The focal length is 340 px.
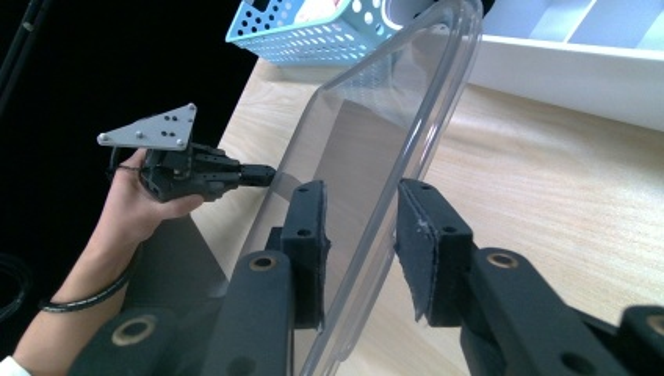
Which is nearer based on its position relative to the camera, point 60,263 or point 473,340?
point 473,340

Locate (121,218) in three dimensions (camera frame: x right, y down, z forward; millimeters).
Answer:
(-223, 33, 359)

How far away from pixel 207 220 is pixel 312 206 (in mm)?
492

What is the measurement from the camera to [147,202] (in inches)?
14.10

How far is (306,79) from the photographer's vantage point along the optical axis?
439 mm

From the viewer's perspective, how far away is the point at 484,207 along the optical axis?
21.4 centimetres

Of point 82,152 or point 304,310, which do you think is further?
point 82,152

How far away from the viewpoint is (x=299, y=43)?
0.370 m

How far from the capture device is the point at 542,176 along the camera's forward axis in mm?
194

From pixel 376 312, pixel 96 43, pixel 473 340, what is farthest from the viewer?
pixel 96 43

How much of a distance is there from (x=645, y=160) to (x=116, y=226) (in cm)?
43.2

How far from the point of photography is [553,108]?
0.201 metres

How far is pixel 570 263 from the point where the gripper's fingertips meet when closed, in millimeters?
132

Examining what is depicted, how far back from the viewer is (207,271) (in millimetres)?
480

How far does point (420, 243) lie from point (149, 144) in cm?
31.0

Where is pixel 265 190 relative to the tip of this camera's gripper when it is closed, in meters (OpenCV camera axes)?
(-0.091, -0.003, 0.314)

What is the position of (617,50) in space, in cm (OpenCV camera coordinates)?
(10.5, -5.0, 12.4)

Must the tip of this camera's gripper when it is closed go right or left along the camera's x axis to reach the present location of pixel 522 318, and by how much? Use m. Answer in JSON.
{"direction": "right", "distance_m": 0.022}

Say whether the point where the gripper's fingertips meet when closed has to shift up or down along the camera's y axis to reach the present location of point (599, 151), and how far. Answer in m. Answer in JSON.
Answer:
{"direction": "up", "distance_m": 0.026}

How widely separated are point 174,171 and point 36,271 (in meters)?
1.196

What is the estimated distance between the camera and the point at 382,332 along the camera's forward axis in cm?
23.9

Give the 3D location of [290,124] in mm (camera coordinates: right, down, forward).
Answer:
(-52, -80, 434)

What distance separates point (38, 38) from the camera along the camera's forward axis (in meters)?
1.024

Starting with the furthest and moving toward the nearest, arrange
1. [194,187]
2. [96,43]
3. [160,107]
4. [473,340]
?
[160,107] > [96,43] > [194,187] > [473,340]

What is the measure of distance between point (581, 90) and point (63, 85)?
4.483 ft

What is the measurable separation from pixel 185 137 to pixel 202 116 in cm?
107.2
